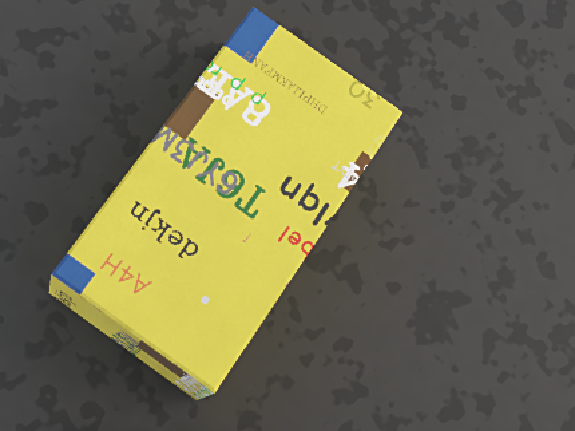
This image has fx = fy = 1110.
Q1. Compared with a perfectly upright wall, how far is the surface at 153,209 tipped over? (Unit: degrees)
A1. 90

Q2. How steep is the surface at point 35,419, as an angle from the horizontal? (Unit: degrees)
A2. 0

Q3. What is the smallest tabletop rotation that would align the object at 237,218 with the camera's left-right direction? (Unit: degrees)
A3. 56

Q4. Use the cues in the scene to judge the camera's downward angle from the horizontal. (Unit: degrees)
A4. 72

